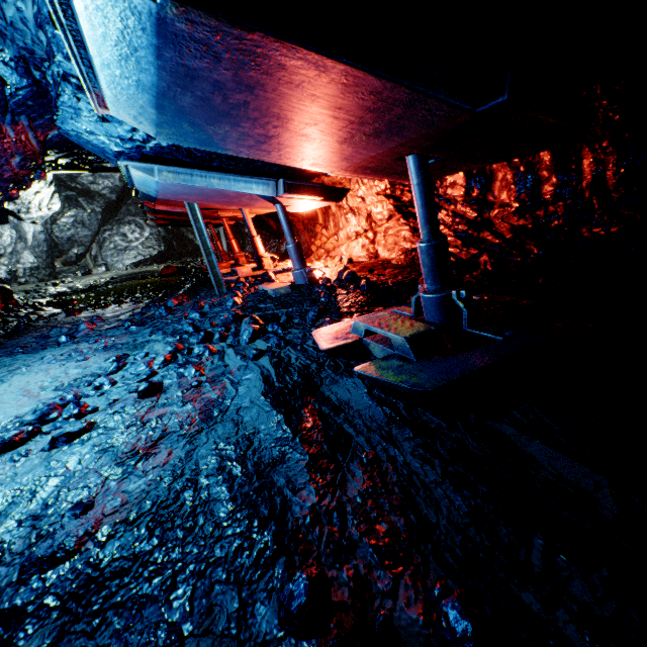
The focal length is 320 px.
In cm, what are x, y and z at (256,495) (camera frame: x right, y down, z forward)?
(-34, 86, 162)

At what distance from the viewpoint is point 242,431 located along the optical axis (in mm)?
2191

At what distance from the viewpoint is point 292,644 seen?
1.03 meters

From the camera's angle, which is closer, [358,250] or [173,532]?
[173,532]

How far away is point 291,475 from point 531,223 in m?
4.21

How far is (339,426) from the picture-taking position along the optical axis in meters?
2.09

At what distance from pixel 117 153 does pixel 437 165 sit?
3.70 meters

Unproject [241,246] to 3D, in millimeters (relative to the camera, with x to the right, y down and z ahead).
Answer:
(-4433, -4161, 17406)

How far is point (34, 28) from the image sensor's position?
329cm

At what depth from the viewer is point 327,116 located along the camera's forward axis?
6.28ft

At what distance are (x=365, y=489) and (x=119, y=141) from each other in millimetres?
4358

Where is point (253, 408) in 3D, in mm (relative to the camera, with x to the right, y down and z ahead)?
(-526, 639, 2420)

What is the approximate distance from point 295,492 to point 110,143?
4320 mm

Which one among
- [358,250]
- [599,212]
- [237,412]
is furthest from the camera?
[358,250]

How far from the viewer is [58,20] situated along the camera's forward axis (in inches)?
54.6

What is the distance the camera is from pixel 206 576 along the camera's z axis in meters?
1.28

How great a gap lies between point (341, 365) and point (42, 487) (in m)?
2.15

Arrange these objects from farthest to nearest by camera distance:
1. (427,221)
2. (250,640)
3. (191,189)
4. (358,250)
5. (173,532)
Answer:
(358,250)
(191,189)
(427,221)
(173,532)
(250,640)

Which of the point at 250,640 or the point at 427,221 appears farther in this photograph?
the point at 427,221

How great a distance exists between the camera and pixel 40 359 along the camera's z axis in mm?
4270

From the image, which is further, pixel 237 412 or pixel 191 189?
pixel 191 189

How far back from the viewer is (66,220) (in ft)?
54.4

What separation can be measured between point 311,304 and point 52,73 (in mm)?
3650
